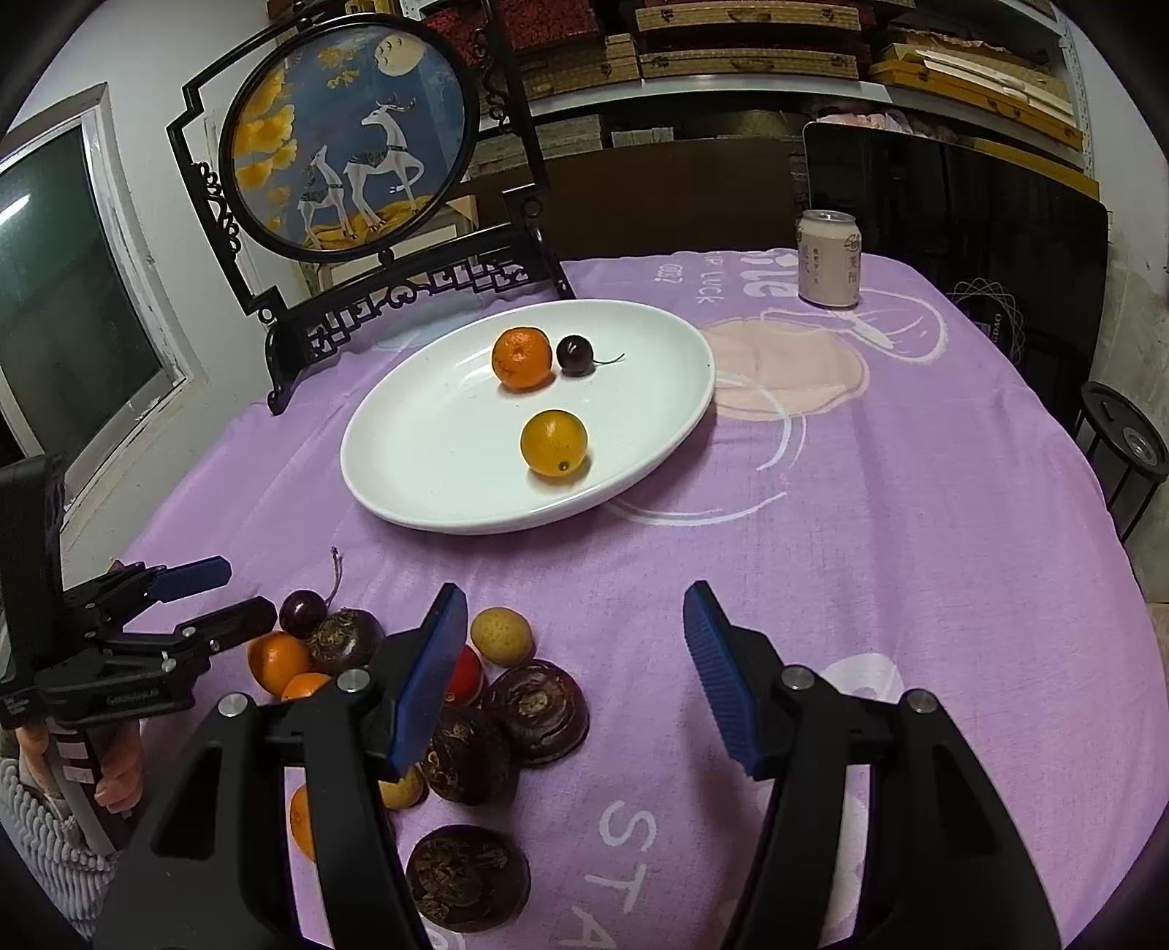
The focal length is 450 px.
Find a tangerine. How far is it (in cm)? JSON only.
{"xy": [521, 356], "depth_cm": 30.9}
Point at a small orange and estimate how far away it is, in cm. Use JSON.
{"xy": [554, 443], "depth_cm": 23.4}
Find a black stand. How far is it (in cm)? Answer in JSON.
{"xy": [351, 139], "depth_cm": 33.7}
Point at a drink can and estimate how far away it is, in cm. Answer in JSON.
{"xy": [830, 258], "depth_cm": 32.9}
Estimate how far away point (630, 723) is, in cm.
15.2
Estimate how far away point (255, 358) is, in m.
1.133
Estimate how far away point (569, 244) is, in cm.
108.1
